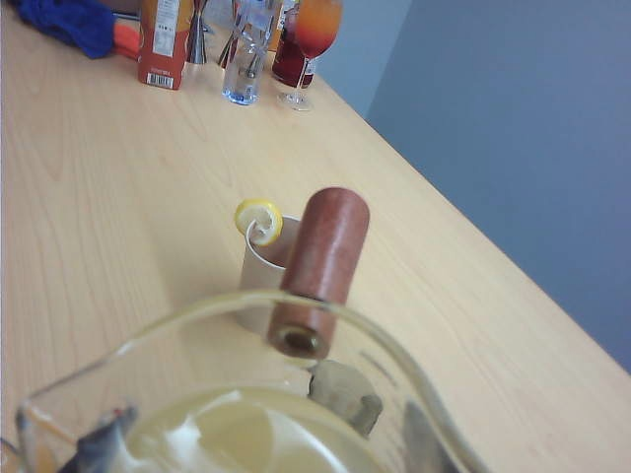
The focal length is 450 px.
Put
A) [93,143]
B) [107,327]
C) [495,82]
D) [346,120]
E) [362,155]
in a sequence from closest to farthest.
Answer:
[107,327], [93,143], [362,155], [346,120], [495,82]

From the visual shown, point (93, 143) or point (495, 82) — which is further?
point (495, 82)

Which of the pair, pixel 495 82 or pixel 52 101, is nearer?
pixel 52 101

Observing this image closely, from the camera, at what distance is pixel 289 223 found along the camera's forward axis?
0.414 meters

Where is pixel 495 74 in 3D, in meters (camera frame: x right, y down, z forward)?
(0.750, -0.693, 1.941)

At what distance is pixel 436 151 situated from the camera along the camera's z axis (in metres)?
2.273

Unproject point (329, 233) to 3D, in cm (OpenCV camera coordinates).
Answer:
(0.2, 0.0, 10.7)

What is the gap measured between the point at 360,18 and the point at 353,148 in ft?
5.771

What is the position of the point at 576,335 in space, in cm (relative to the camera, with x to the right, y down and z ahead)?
(33.4, 13.2, 59.1)

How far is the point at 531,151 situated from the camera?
5.937ft

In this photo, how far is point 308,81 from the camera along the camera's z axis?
955mm

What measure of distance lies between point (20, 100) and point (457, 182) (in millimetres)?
1887

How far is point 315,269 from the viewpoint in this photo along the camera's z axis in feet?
0.326

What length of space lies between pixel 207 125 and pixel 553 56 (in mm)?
1545

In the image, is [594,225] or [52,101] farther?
[594,225]

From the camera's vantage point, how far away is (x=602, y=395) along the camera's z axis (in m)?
0.516

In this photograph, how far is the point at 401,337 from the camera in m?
0.481

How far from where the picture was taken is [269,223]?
39.8 centimetres

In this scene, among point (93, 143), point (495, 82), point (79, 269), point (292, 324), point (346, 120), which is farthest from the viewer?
point (495, 82)

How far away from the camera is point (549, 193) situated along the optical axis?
1.755m

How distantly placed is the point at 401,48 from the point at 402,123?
1.327 ft

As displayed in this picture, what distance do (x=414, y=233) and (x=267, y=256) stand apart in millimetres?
291

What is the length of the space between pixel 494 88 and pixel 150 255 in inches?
73.91
